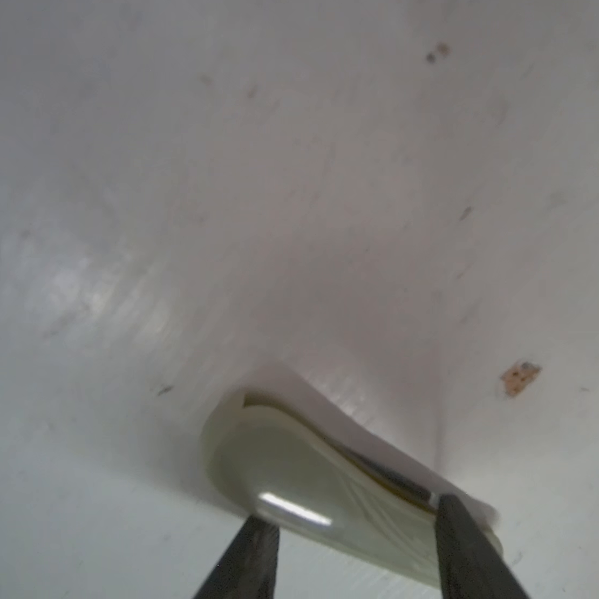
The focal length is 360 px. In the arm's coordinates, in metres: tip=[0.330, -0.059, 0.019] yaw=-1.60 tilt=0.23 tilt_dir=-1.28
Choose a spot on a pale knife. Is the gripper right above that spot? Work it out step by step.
Pale knife: pixel (296, 467)
Where the gripper would land: (329, 495)
Offset right in the picture ≈ -0.010 m
Offset up in the picture ≈ 0.018 m
Picture right, in the arm's axes = (cos(yaw), sin(yaw)) = (cos(-1.60), sin(-1.60)) = (-0.029, -1.000)
Picture up, in the arm's axes = (-sin(yaw), cos(yaw)) = (1.000, -0.029)
Move = offset right × picture right + offset up × picture up = -0.010 × (-0.029, -1.000) + 0.018 × (1.000, -0.029) = (0.018, 0.009) m
Target = tip + move = (0.330, -0.059) + (0.018, 0.009) = (0.348, -0.050) m
Distance to move = √(0.018² + 0.009²) = 0.02012 m
Lined up (within 0.02 m)? 0.02012 ≥ 0.02, so no
